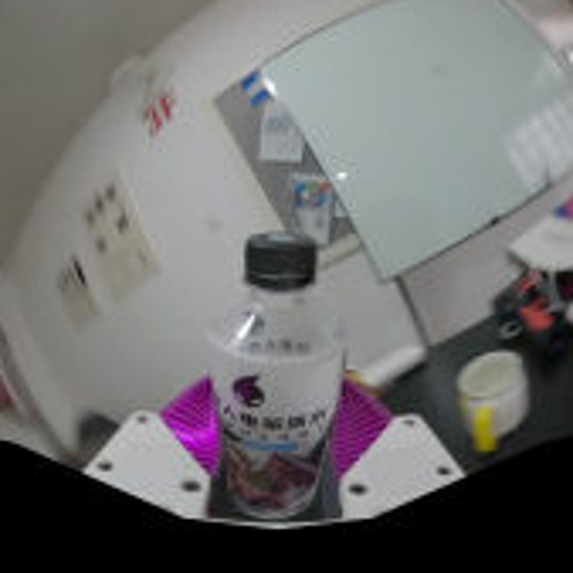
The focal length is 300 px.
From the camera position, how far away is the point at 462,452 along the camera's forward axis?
0.281m

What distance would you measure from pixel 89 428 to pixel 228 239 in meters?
1.720

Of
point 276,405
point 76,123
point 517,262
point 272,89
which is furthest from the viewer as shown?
point 76,123

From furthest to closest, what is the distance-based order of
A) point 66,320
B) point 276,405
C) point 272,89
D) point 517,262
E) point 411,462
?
point 66,320 → point 272,89 → point 517,262 → point 276,405 → point 411,462

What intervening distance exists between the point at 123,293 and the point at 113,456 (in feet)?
6.638

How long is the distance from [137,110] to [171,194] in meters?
0.645

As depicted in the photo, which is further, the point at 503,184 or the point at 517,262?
the point at 503,184

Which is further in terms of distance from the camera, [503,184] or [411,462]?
[503,184]

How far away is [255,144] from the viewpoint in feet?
4.204

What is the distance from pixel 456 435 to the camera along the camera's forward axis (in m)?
0.319

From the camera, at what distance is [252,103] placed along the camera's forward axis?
1.227m

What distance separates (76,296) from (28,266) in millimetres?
1072

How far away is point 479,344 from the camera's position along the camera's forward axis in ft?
1.554

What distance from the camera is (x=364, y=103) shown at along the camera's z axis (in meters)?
0.788

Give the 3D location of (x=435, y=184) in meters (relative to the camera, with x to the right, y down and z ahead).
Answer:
(0.447, -0.292, 0.764)

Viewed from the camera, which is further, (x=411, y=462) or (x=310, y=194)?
(x=310, y=194)

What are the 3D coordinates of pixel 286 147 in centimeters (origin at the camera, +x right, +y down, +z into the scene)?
(0.3, -63.0, 124.7)

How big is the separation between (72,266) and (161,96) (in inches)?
59.06

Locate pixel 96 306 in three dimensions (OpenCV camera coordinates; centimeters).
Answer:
(-145.6, 18.8, 194.7)

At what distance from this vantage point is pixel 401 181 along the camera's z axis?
2.615 feet

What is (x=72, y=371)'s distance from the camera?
2.390m

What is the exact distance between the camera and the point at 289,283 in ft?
0.343

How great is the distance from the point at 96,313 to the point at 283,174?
1.776 meters
